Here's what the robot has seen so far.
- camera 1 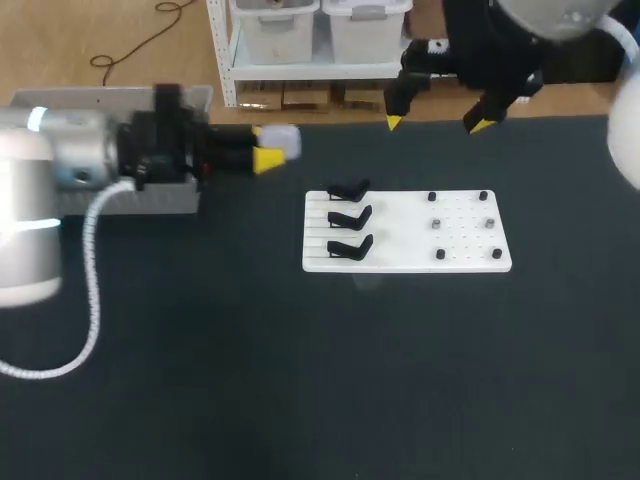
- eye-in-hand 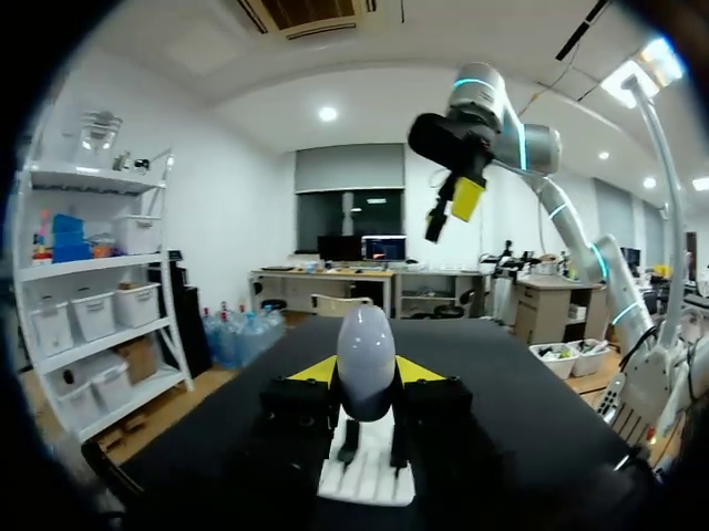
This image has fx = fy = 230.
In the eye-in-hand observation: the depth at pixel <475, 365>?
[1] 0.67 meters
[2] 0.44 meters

2

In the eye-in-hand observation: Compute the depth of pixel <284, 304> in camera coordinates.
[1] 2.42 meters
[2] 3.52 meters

1

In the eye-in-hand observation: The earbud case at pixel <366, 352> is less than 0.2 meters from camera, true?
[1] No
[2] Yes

2

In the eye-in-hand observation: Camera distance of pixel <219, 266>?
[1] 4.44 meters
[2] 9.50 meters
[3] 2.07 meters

3

